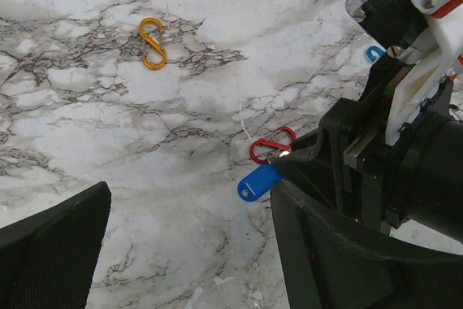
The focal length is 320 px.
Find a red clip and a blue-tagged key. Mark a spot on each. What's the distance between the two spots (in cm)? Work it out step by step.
Red clip: pixel (263, 142), depth ≈ 29.8 cm
Blue-tagged key: pixel (257, 183), depth ≈ 28.8 cm
Difference across the image ≈ 3.8 cm
Depth difference = 29.8 - 28.8 = 1.0 cm
Distance = sqrt(difference across the image^2 + depth difference^2) = sqrt(3.8^2 + 1.0^2) = 3.9 cm
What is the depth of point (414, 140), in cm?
15.5
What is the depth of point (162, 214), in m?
0.267
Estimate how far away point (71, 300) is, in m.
0.104
